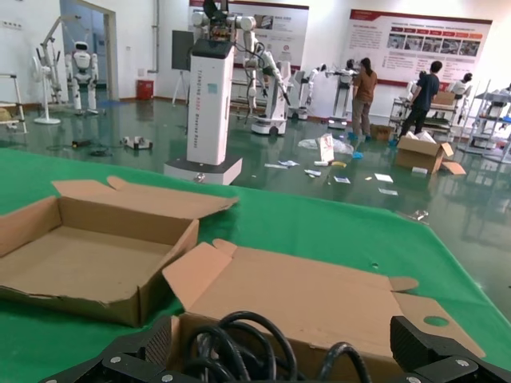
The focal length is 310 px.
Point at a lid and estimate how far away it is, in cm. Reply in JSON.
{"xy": [318, 296], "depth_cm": 37.7}
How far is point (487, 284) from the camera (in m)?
1.939
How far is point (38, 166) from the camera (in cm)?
78.5
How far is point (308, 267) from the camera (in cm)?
46.6
